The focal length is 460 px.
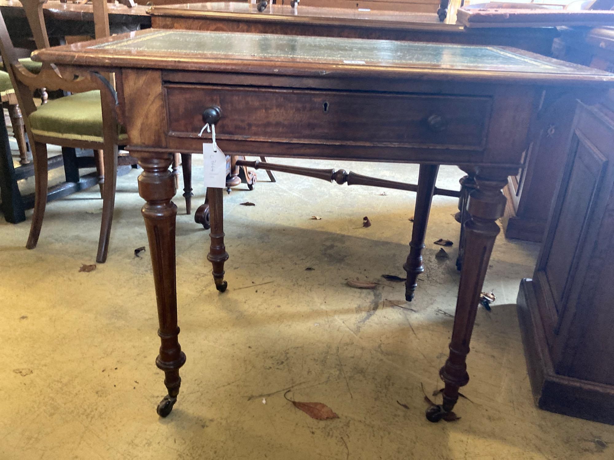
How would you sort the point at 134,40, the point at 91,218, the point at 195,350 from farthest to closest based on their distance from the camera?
the point at 91,218 → the point at 195,350 → the point at 134,40

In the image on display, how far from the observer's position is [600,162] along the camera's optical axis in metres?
1.24

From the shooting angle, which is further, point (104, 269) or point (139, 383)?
point (104, 269)

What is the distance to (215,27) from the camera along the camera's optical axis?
193cm

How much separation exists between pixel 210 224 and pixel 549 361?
48.6 inches

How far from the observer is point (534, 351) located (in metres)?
1.46

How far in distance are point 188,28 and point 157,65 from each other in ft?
3.84

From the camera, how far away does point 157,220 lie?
1071mm

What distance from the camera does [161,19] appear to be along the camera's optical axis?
1.93 m

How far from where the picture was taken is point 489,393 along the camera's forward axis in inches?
54.2

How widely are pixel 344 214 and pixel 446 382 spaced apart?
1483mm

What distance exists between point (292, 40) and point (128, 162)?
1.67 meters

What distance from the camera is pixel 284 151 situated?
1007 millimetres

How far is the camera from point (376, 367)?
57.5 inches

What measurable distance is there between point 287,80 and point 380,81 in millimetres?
188

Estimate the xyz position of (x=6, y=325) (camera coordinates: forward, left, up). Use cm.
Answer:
(157, 102, -33)

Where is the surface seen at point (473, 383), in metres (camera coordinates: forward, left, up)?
(1.42, -0.51, -0.47)

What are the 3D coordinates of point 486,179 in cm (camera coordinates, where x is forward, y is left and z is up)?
(103, -40, 11)

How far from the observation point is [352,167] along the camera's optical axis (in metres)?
3.41

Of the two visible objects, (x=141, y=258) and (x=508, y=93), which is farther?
(x=141, y=258)

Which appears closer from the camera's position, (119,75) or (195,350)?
(119,75)

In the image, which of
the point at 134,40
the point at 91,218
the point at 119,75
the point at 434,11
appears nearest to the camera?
the point at 119,75

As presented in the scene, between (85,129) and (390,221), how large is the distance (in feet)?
5.12
